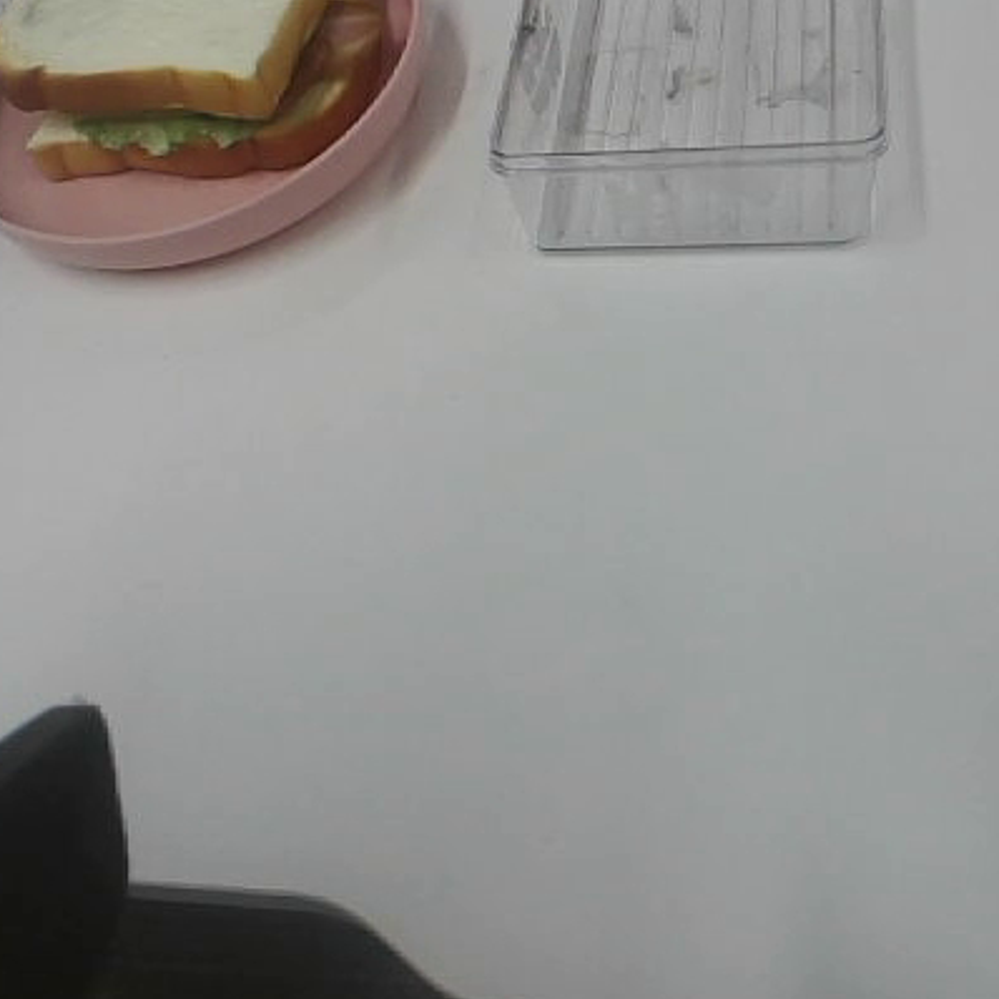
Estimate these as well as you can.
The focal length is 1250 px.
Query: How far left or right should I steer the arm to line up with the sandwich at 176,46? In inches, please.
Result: 5.5 inches left
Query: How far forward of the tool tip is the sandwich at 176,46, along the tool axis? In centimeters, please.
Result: 41.1 centimeters
